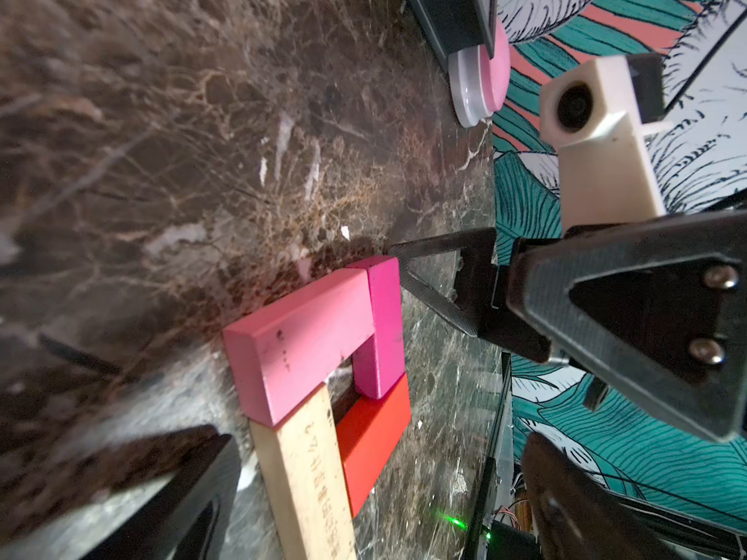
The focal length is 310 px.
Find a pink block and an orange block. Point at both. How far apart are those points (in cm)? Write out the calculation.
Pink block: pixel (292, 341), depth ~ 9.9 cm
Orange block: pixel (373, 424), depth ~ 14.3 cm
Gap across the image ~ 5.1 cm
Depth gap = 14.3 - 9.9 = 4.4 cm
Distance = sqrt(gap across the image**2 + depth gap**2) = sqrt(5.1**2 + 4.4**2) = 6.7 cm
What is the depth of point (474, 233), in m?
0.195
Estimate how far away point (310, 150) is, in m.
0.125
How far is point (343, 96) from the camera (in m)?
0.142
